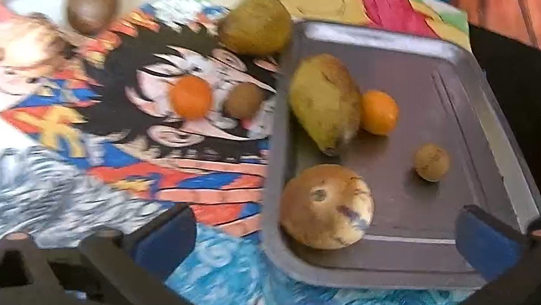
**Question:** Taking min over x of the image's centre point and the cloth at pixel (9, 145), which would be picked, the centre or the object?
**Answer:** The object

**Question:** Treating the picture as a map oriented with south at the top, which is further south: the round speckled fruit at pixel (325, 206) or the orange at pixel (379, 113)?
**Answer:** The orange

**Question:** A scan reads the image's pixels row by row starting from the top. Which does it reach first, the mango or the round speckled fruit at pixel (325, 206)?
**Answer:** The mango

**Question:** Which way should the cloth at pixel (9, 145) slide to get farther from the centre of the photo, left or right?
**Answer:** Left

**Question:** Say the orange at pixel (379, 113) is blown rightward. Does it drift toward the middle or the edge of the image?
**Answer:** The edge

